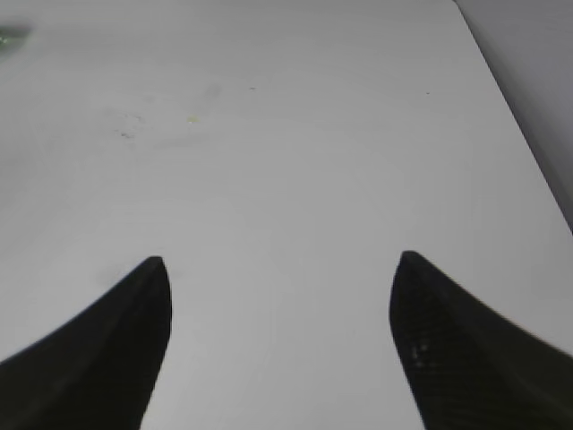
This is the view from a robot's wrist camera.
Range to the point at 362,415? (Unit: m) 0.272 meters
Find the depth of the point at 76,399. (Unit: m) 0.068 meters
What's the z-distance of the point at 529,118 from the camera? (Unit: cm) 51.2 centimeters
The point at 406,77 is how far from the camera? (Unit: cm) 48.3 centimeters
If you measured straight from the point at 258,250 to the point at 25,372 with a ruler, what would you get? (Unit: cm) 27.4 centimeters
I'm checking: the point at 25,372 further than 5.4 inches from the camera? no
